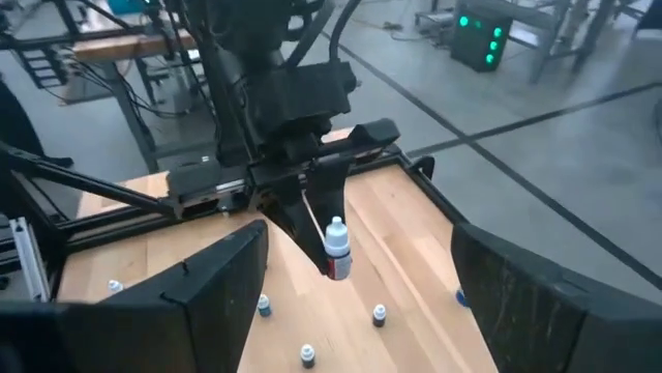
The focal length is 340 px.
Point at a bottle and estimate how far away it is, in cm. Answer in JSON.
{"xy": [336, 238], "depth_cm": 22.5}
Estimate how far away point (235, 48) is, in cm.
23.4
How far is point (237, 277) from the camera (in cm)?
8.2
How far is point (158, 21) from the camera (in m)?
1.66
